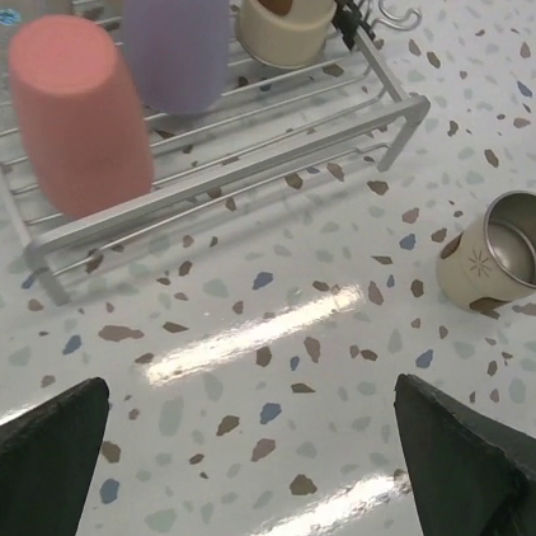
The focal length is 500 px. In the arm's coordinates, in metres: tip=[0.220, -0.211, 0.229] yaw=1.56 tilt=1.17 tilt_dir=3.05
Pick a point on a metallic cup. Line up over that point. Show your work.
Metallic cup: pixel (518, 250)
Spot straight below the gripper: (209, 430)
Offset right in the image: about 0.246 m
Offset up in the image: about 0.145 m
Image right, in the arm's axes = (cos(yaw), sin(yaw)) = (cos(1.56), sin(1.56)) = (0.011, 1.000)
Image up, in the arm's axes = (-sin(yaw), cos(yaw)) = (-1.000, 0.011)
Move = offset right * image right + offset up * image up = 0.246 * (0.011, 1.000) + 0.145 * (-1.000, 0.011) = (-0.142, 0.248) m
New position = tip + move = (0.220, -0.211) + (-0.142, 0.248) = (0.078, 0.037) m
Length of the move = sqrt((-0.142)^2 + 0.248^2) = 0.286 m
Lined up before the move (within 0.02 m)? 0.286 >= 0.02, so no
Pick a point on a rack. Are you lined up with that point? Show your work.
Rack: pixel (276, 126)
Spot straight below the gripper: (209, 430)
Offset right in the image: about 0.047 m
Offset up in the image: about 0.262 m
Image right, in the arm's axes = (cos(yaw), sin(yaw)) = (cos(1.56), sin(1.56)) = (0.011, 1.000)
Image up, in the arm's axes = (-sin(yaw), cos(yaw)) = (-1.000, 0.011)
Move = offset right * image right + offset up * image up = 0.047 * (0.011, 1.000) + 0.262 * (-1.000, 0.011) = (-0.261, 0.050) m
New position = tip + move = (0.220, -0.211) + (-0.261, 0.050) = (-0.041, -0.161) m
Length of the move = sqrt((-0.261)^2 + 0.050^2) = 0.266 m
Lined up (within 0.02 m)? 0.266 >= 0.02, so no
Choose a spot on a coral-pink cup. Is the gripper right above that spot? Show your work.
Coral-pink cup: pixel (75, 98)
Spot straight below the gripper: (209, 430)
Offset right in the image: about -0.081 m
Offset up in the image: about 0.147 m
Image right, in the arm's axes = (cos(yaw), sin(yaw)) = (cos(1.56), sin(1.56)) = (0.011, 1.000)
Image up, in the arm's axes = (-sin(yaw), cos(yaw)) = (-1.000, 0.011)
Move = offset right * image right + offset up * image up = -0.081 * (0.011, 1.000) + 0.147 * (-1.000, 0.011) = (-0.148, -0.079) m
New position = tip + move = (0.220, -0.211) + (-0.148, -0.079) = (0.072, -0.290) m
Length of the move = sqrt((-0.148)^2 + (-0.079)^2) = 0.168 m
Lined up (within 0.02 m)? 0.168 >= 0.02, so no
